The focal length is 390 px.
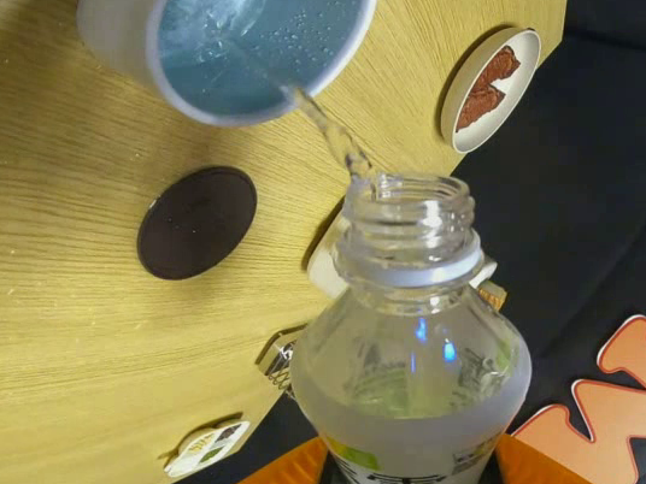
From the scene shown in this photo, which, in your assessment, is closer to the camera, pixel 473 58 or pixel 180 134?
pixel 180 134

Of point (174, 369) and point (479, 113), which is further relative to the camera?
point (479, 113)

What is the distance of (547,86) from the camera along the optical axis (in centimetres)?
59.3

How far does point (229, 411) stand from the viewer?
1.949 ft

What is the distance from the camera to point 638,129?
0.511 m

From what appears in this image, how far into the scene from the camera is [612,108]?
0.535 meters

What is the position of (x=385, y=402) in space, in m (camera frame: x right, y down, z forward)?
(0.012, 0.040, 0.078)

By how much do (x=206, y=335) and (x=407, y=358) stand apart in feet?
1.245

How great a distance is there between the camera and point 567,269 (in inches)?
21.34

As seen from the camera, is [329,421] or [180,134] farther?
[180,134]

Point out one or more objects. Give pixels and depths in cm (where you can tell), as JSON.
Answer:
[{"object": "small dish", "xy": [488, 89], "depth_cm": 44.9}, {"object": "bottle", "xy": [409, 365], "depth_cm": 7.9}, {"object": "dark coaster", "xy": [198, 224], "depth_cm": 29.1}, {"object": "cup", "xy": [229, 16]}]

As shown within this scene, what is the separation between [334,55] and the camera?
0.358ft

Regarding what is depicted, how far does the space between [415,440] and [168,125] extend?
22.6 centimetres

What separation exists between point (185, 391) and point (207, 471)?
1.848 feet

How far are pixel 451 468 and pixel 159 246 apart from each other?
0.820 feet

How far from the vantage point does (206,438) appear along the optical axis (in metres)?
0.560

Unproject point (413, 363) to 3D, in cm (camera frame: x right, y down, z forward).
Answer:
(1.9, 3.0, 7.9)

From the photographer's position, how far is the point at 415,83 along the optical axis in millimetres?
366
